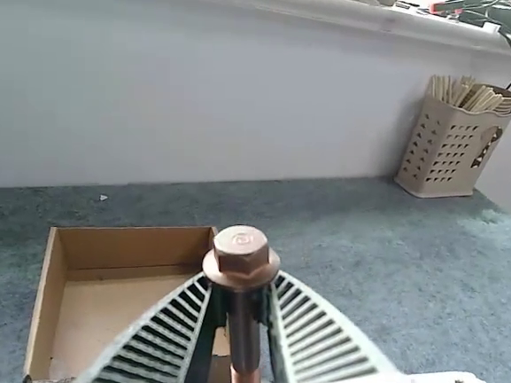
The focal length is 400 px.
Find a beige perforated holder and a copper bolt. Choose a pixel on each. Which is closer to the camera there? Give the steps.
Beige perforated holder: at (452, 144), depth ~ 63.6 cm
Copper bolt: at (242, 265), depth ~ 11.4 cm
Depths: 11.4 < 63.6
Closer to the camera: copper bolt
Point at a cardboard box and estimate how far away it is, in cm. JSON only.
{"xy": [104, 275], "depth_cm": 39.0}
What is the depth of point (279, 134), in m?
0.587
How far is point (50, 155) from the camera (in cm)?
47.6
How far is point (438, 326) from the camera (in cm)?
42.5
